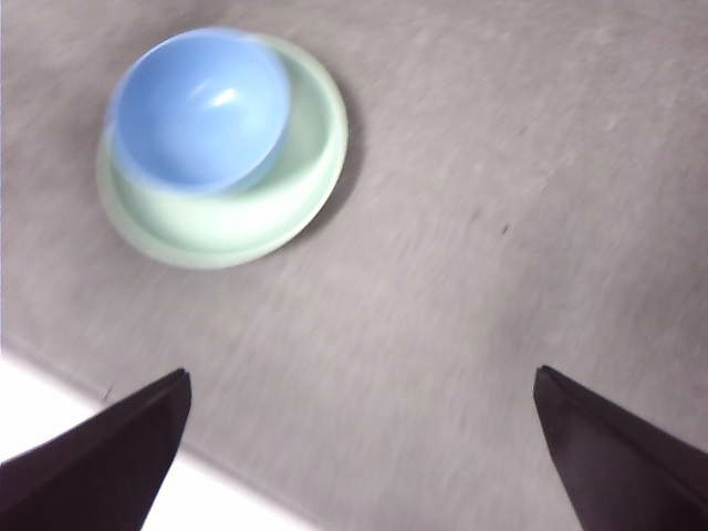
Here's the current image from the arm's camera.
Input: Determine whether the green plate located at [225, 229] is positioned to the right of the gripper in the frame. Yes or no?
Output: no
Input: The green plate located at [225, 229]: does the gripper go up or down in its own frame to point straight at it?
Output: Go down.
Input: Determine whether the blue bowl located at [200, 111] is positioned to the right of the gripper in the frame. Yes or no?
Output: no
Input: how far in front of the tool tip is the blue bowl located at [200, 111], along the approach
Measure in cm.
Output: 33.0 cm more.
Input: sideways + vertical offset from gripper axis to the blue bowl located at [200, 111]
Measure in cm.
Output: You'd move 13.5 cm to the left and 4.0 cm up.
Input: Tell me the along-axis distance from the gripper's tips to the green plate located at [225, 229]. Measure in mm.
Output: Approximately 278 mm.
